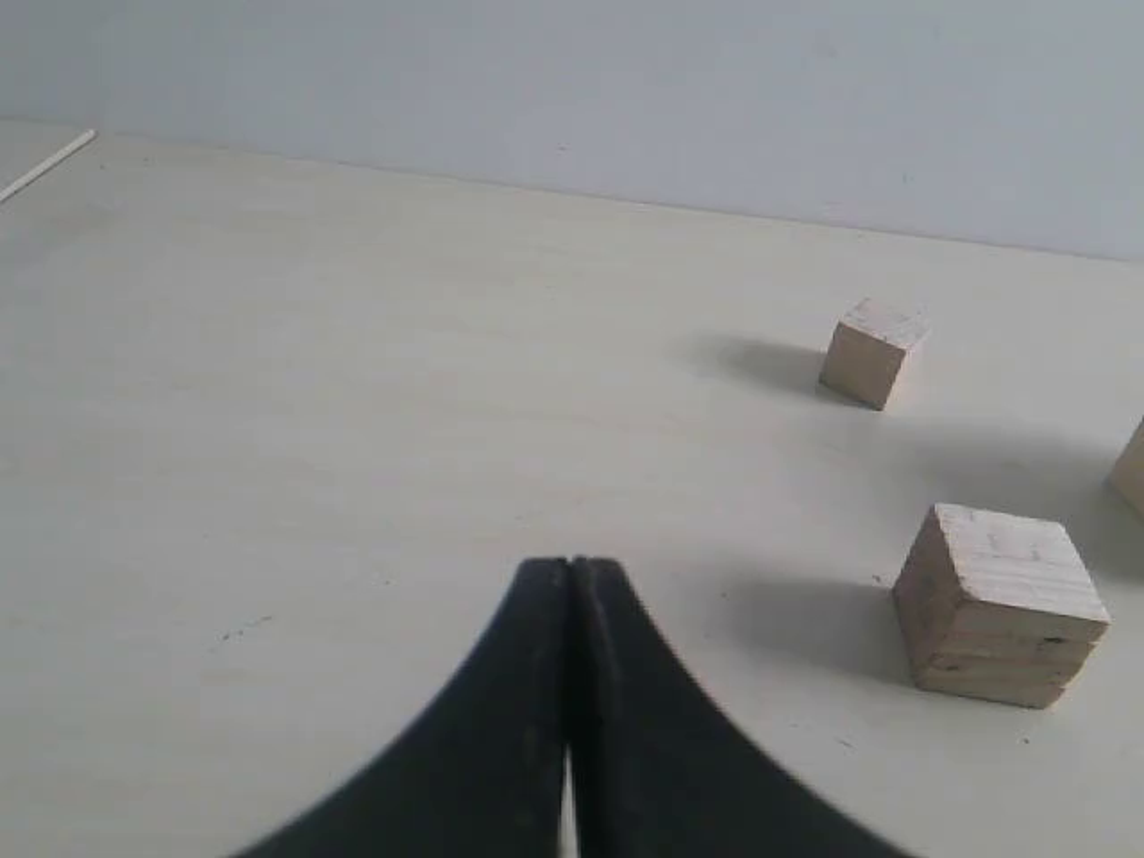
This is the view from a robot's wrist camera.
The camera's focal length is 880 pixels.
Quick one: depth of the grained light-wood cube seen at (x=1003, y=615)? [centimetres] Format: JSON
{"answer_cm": 30.4}
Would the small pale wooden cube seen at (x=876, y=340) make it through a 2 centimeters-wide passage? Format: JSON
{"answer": false}
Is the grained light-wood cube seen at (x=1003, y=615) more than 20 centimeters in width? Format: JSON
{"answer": false}
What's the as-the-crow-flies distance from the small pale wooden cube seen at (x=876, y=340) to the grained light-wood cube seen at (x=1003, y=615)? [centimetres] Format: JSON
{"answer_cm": 18.7}
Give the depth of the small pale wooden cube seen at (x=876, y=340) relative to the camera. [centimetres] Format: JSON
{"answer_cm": 46.0}
